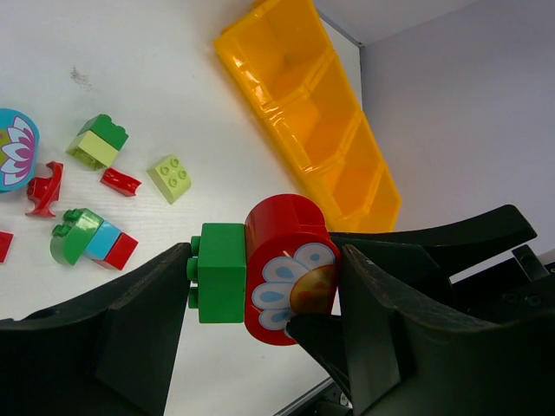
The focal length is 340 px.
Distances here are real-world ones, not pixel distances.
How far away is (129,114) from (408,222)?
0.640 m

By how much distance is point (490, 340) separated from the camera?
4.4 cm

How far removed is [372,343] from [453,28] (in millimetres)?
836

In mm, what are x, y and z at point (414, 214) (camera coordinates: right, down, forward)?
(321, 3, 772)

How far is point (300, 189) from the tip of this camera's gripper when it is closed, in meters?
0.441

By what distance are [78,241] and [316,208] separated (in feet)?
0.769

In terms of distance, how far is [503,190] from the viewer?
0.660m

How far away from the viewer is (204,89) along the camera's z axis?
43.6cm

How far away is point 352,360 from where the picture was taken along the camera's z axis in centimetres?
11.4

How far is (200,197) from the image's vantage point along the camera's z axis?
42.4 cm

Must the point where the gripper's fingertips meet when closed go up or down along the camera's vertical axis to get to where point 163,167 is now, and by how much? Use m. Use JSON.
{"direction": "up", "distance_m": 0.066}

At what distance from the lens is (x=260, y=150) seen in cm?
51.3

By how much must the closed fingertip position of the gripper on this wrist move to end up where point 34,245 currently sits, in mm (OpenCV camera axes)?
(-200, 11, 138)

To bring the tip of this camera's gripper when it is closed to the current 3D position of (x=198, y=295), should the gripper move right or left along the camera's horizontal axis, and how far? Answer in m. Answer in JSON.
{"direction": "left", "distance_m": 0.024}

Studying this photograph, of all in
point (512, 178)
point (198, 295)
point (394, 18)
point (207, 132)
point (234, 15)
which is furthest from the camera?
point (394, 18)

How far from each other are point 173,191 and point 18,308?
0.174 m

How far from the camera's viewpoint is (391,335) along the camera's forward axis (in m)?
0.076

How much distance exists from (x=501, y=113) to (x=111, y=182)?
2.335ft

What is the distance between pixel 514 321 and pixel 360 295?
9.9cm

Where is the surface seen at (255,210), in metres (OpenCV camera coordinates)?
(-0.008, -0.001, 0.146)

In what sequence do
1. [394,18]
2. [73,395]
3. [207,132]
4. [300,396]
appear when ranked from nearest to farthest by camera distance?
[73,395]
[207,132]
[300,396]
[394,18]

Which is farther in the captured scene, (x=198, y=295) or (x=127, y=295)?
(x=198, y=295)

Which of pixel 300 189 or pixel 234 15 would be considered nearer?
pixel 234 15

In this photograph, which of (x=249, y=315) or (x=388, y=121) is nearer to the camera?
(x=249, y=315)

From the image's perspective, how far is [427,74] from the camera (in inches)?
29.58

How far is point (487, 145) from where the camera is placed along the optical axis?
2.221 feet

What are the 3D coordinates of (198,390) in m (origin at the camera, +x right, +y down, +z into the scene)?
(-0.092, 0.215, 0.407)
